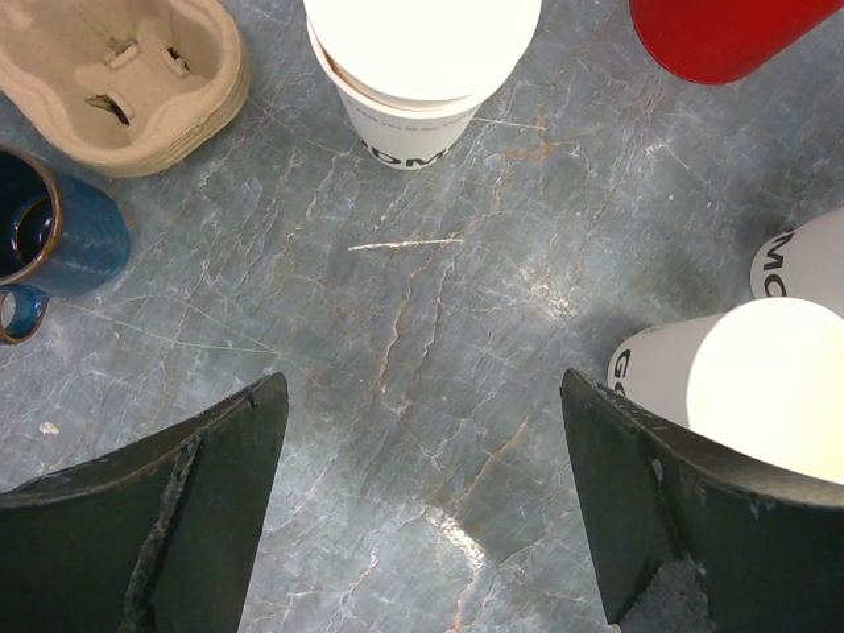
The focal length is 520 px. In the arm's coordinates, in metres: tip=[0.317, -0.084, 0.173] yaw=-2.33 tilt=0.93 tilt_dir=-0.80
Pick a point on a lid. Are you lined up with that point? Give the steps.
Lid: at (420, 49)
Going straight down, the gripper lands at: (415, 363)
Gap right in the picture ≈ 0.000 m
Gap up in the picture ≈ 0.119 m
Picture right, in the arm's axes = (cos(yaw), sin(yaw)) = (cos(-2.33), sin(-2.33)) = (-0.688, -0.725)
Picture up, in the arm's axes = (-sin(yaw), cos(yaw)) = (0.725, -0.688)
Move = gap right × picture right + gap up × picture up = 0.000 × (-0.688, -0.725) + 0.119 × (0.725, -0.688) = (0.086, -0.082) m
Target = tip + move = (0.317, -0.084) + (0.086, -0.082) = (0.403, -0.166) m
Length of the move = √(0.086² + (-0.082)²) = 0.119 m
Lined up (within 0.02 m)? 0.119 ≥ 0.02, so no
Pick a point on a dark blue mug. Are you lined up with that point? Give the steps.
Dark blue mug: at (66, 240)
Going straight down, the gripper lands at: (415, 363)
Gap right in the picture ≈ -0.158 m
Gap up in the picture ≈ 0.059 m
Picture right, in the arm's axes = (cos(yaw), sin(yaw)) = (cos(-2.33), sin(-2.33)) = (-0.688, -0.725)
Picture up, in the arm's axes = (-sin(yaw), cos(yaw)) = (0.725, -0.688)
Move = gap right × picture right + gap up × picture up = -0.158 × (-0.688, -0.725) + 0.059 × (0.725, -0.688) = (0.151, 0.074) m
Target = tip + move = (0.317, -0.084) + (0.151, 0.074) = (0.468, -0.010) m
Length of the move = √(0.151² + 0.074²) = 0.168 m
Lined up (within 0.02 m)? 0.168 ≥ 0.02, so no
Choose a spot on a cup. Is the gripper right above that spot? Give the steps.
Cup: at (748, 376)
Going straight down, the gripper lands at: (415, 363)
Gap right in the picture ≈ 0.138 m
Gap up in the picture ≈ -0.003 m
Picture right, in the arm's axes = (cos(yaw), sin(yaw)) = (cos(-2.33), sin(-2.33)) = (-0.688, -0.725)
Picture up, in the arm's axes = (-sin(yaw), cos(yaw)) = (0.725, -0.688)
Move = gap right × picture right + gap up × picture up = 0.138 × (-0.688, -0.725) + (-0.003) × (0.725, -0.688) = (-0.097, -0.098) m
Target = tip + move = (0.317, -0.084) + (-0.097, -0.098) = (0.220, -0.182) m
Length of the move = √((-0.097)² + (-0.098)²) = 0.138 m
Lined up (within 0.02 m)? 0.138 ≥ 0.02, so no
